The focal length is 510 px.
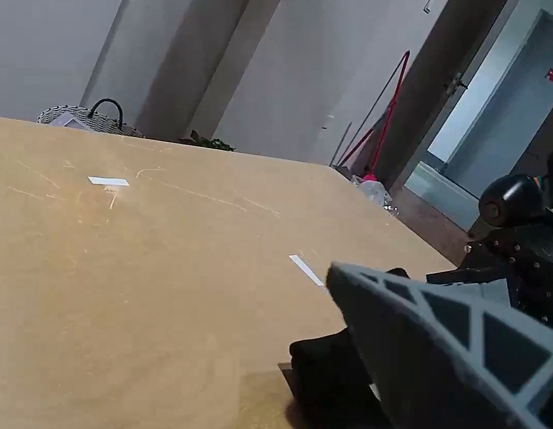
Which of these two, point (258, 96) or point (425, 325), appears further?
point (258, 96)

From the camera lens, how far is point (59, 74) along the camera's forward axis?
172.9 centimetres

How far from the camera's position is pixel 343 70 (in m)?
2.92

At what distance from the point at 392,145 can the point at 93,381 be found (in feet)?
14.05

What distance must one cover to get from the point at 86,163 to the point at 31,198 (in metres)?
0.10

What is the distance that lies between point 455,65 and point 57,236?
14.436 feet

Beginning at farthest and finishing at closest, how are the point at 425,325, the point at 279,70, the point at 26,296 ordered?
the point at 279,70
the point at 26,296
the point at 425,325

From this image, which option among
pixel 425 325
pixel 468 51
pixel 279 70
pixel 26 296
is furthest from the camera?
pixel 468 51

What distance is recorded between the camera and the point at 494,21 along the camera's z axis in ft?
12.98

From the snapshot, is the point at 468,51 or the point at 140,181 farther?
the point at 468,51

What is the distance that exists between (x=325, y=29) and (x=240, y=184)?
2178mm

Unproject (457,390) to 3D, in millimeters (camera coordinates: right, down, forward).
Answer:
(28, 27, 82)

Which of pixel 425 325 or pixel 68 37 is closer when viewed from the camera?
pixel 425 325

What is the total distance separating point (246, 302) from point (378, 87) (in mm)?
3515

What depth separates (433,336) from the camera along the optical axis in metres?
0.09

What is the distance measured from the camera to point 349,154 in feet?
13.08

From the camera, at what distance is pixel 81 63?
5.778 ft

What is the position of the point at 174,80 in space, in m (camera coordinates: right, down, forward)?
(-0.466, -0.629, 2.323)

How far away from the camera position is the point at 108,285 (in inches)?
13.80

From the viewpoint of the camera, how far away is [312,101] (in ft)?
9.52

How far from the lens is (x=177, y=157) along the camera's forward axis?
0.61 metres

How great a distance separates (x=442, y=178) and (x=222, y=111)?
395.9 centimetres

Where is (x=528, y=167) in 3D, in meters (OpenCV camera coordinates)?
(2.002, -0.345, 4.185)
